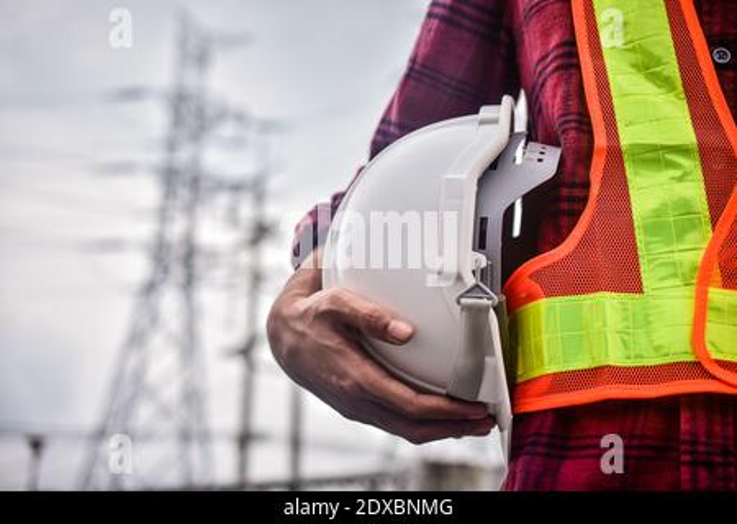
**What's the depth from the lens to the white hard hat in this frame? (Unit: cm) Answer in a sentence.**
The distance from the camera to the white hard hat comes out to 110.0 centimetres.

